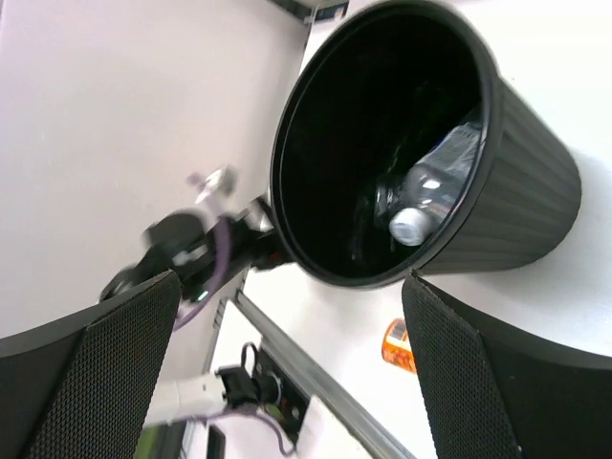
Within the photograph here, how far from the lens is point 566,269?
0.409 metres

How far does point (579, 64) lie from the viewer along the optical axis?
420 mm

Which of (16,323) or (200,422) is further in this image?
(200,422)

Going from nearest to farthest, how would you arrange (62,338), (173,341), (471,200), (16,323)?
1. (62,338)
2. (471,200)
3. (16,323)
4. (173,341)

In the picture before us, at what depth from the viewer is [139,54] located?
2.369 feet

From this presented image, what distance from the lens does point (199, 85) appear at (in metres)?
0.805

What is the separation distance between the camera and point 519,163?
0.881 feet

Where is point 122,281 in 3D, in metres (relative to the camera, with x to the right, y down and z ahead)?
(-0.222, 0.056, 0.450)

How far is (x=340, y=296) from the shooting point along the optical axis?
2.237 ft

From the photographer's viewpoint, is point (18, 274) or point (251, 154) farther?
point (251, 154)

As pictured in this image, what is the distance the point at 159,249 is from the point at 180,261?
2.8 centimetres

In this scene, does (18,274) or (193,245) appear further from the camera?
(18,274)

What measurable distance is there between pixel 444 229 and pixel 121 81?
71.8 cm

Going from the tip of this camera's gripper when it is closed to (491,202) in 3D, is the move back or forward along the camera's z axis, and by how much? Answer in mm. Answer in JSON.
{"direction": "forward", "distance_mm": 108}

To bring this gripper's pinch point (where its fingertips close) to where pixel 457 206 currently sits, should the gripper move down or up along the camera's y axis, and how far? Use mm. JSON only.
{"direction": "up", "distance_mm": 35}

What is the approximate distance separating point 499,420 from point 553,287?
0.418 metres

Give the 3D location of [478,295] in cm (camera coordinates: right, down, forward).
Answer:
(22.4, 7.7, 48.4)

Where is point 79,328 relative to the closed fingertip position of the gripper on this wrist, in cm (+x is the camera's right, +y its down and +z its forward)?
(-4.6, 0.5, -6.3)

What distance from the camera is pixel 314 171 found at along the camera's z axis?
16.60 inches

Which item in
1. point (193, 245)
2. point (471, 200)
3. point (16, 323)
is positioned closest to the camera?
point (471, 200)

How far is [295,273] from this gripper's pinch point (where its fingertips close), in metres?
0.650

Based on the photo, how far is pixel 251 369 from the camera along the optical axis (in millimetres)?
882

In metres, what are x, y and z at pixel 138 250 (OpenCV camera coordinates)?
(-0.385, 0.034, 0.853)

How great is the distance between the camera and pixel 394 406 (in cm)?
56.7

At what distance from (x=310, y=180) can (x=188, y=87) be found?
521mm

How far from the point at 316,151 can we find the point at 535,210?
223 mm

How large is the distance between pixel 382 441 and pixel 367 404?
0.188 ft
